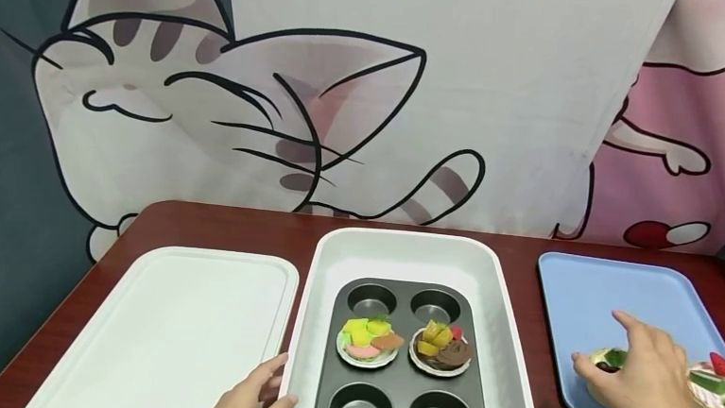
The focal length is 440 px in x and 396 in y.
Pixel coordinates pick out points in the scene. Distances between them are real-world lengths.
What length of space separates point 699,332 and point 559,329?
18.4 centimetres

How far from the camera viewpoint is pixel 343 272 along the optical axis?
0.621 m

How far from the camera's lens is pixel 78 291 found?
23.47 inches

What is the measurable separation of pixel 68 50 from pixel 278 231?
397 millimetres

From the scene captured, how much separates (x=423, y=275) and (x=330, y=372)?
0.717 feet

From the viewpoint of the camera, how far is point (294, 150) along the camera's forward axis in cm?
70.6

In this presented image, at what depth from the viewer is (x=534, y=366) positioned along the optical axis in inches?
20.56

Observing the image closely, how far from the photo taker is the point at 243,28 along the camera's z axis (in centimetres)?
59.7

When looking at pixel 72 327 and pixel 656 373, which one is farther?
pixel 72 327

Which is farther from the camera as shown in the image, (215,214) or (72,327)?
(215,214)

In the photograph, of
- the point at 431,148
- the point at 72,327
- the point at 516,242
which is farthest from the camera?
the point at 516,242

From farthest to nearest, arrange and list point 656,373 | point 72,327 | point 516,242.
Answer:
point 516,242 → point 72,327 → point 656,373

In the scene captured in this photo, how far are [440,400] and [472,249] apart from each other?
261 millimetres

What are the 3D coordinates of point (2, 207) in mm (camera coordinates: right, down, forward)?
(-396, 4, 478)

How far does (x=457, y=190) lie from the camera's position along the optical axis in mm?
721

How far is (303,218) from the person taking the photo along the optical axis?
31.44 inches

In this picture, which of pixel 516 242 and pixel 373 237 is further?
pixel 516 242

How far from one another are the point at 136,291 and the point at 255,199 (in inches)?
11.02

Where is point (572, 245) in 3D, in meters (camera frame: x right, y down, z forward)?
(0.358, 0.080, 0.758)

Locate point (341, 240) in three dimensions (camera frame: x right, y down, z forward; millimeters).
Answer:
(-30, 59, 638)

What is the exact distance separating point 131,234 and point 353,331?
0.445 metres

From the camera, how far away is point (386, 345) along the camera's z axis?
48.1 centimetres

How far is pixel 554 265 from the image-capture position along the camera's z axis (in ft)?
2.201
